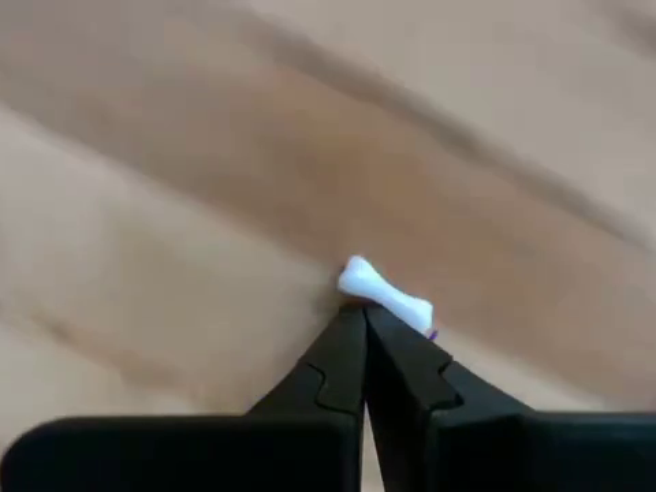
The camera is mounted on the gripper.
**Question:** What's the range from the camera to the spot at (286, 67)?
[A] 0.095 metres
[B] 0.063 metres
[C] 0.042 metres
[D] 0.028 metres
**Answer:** [A] 0.095 metres

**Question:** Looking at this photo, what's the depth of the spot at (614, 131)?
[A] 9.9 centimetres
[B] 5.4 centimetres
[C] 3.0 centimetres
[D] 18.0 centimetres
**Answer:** [A] 9.9 centimetres

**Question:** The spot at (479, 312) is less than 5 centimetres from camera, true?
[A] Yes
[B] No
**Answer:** [B] No

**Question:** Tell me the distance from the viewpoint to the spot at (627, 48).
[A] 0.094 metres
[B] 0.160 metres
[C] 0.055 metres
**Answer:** [A] 0.094 metres

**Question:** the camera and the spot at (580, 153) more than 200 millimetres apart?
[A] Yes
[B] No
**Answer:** [B] No

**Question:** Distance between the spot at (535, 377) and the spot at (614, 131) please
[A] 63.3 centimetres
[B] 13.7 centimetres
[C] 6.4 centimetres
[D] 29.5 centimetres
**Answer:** [C] 6.4 centimetres

